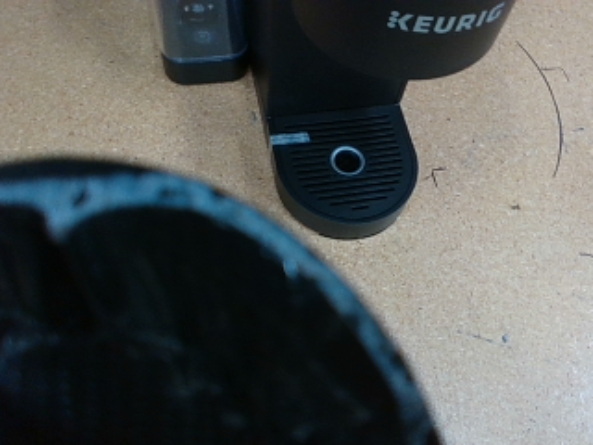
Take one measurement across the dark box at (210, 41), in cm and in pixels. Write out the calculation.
Physical span ~ 7.2 cm
Endpoints: (162, 41), (247, 41)
Apparent span = 247 - 162 = 85 px
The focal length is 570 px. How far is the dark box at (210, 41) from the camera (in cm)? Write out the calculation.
Depth = focal length * physical span / apparent span = 570 * 7.2 / 85 = 48.3 cm
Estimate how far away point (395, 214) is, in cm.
45.8
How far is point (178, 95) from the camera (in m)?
0.516
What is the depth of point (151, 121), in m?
0.500
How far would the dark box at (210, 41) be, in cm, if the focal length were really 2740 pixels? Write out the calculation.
Depth = focal length * physical span / apparent span = 2740 * 7.2 / 85 = 232.1 cm
